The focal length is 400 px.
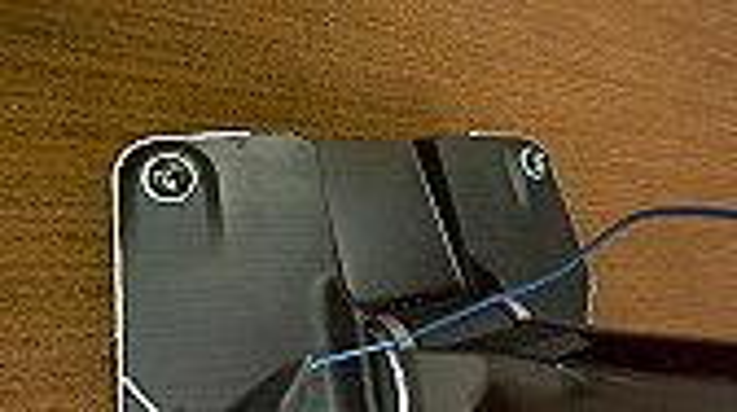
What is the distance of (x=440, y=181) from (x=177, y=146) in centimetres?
35.7

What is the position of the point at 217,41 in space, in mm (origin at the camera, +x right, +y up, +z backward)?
(-299, 326, -788)

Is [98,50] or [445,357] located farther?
[98,50]

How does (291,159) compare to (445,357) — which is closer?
(445,357)

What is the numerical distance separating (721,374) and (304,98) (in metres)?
0.734

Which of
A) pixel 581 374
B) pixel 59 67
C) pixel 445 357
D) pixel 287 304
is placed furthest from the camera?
pixel 59 67

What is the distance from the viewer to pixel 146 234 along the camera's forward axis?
414 mm

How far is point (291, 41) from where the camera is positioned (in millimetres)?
852

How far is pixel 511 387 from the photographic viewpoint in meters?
0.273

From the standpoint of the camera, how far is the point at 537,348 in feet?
1.079

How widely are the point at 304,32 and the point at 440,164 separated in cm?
48.3

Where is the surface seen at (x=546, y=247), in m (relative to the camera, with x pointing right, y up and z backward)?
(0.279, -0.066, -0.625)

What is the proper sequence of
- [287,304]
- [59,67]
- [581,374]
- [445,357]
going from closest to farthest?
[581,374]
[445,357]
[287,304]
[59,67]

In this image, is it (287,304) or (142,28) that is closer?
(287,304)

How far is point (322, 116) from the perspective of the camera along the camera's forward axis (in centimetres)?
73.9

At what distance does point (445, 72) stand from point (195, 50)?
0.528m

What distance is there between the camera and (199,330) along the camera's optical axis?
411 millimetres

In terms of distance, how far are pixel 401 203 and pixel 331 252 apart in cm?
15.4

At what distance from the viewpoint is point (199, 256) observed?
1.407 ft

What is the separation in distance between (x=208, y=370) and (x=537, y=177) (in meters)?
0.553

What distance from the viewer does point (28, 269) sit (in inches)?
22.17

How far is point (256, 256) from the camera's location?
44.9cm

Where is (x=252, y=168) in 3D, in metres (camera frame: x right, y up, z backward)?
(-0.139, 0.045, -0.479)
